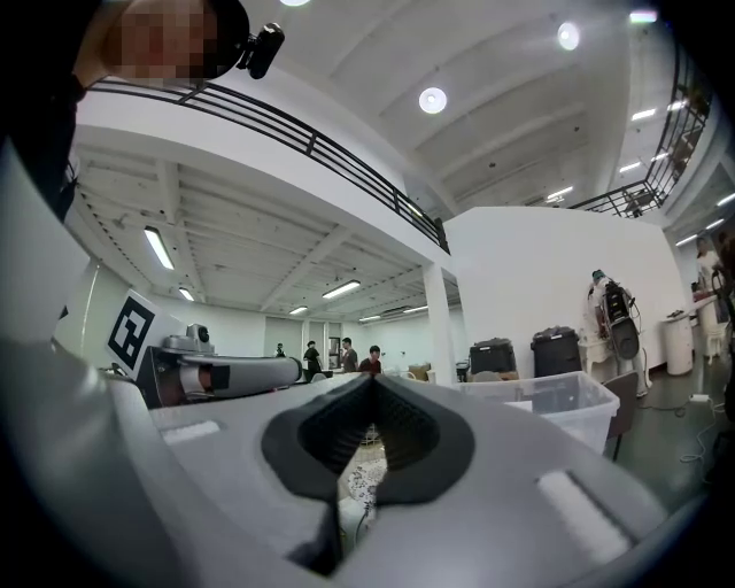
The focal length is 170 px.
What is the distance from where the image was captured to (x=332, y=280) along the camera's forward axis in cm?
372.9

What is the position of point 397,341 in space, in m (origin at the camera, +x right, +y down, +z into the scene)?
(1.016, 1.948, 6.288)

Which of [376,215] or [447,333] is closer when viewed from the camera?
[376,215]

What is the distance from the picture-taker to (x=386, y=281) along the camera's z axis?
3.90m

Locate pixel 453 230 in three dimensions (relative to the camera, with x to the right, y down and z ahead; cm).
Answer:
(177.1, -128.6, 341.7)

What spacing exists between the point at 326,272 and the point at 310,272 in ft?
1.02

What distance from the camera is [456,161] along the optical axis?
14.702 ft

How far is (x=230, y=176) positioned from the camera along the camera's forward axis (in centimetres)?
101.6

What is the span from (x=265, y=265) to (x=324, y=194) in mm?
2109

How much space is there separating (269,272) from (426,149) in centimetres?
545.8

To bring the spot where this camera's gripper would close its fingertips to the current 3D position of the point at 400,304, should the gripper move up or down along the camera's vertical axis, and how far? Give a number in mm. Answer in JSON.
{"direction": "down", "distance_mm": 465}

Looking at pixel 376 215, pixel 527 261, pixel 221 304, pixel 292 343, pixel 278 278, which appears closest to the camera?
pixel 376 215

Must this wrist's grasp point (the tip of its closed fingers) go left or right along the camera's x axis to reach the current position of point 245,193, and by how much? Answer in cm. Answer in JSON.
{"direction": "left", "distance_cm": 128.1}

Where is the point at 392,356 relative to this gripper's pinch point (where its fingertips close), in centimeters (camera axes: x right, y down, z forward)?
(81.3, 247.5, 615.5)

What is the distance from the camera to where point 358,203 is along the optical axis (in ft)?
5.59

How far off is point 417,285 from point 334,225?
287.4 centimetres

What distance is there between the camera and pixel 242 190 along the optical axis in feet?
4.47

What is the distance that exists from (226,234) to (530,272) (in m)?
4.59

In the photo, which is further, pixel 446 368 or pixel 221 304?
pixel 221 304

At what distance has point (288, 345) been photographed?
18.760 ft

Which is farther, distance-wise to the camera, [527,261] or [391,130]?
[391,130]

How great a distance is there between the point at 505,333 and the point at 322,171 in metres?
3.35

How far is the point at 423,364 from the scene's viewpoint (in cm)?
546.1

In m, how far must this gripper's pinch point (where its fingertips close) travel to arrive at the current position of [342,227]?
2.04

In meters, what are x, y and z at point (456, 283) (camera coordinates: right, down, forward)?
(1.847, -0.146, 3.505)

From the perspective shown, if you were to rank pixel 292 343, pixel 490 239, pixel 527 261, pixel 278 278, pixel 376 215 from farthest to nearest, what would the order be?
pixel 292 343, pixel 278 278, pixel 490 239, pixel 527 261, pixel 376 215

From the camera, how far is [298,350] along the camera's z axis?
588.6 cm
